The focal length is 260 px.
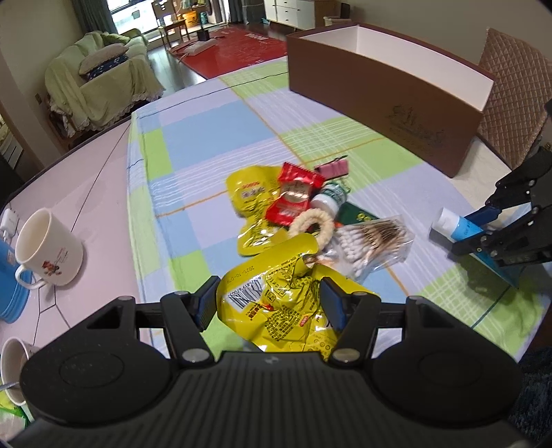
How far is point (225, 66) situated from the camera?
794 mm

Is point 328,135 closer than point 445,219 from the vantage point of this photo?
No

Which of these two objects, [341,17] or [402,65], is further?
[341,17]

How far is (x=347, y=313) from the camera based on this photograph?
0.099 meters

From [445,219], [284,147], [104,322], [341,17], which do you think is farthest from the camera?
[341,17]

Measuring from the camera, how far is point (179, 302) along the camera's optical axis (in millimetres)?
94

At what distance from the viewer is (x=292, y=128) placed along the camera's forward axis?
39.1 cm

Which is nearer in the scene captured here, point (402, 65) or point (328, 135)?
point (328, 135)

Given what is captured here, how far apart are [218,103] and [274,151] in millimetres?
199

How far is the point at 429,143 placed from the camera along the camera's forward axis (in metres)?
0.302

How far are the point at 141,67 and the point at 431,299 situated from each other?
2105mm

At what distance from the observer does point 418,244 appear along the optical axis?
25.9cm

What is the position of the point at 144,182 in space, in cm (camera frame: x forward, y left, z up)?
(35.4, 19.4, 5.6)

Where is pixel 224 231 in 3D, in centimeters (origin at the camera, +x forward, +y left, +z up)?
(29.4, 5.5, -1.3)

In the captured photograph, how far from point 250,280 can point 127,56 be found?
2.355 m

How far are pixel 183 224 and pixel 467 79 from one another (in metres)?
0.577

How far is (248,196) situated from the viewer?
0.291 m

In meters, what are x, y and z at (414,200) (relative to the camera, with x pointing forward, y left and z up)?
(0.292, -0.181, 0.024)

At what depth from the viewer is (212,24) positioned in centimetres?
381.5

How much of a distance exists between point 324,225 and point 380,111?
0.218 meters

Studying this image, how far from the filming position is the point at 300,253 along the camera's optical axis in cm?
15.0

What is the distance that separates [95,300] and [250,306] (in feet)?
0.805

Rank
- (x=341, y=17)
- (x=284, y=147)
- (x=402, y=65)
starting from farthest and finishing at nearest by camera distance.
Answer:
(x=341, y=17), (x=402, y=65), (x=284, y=147)
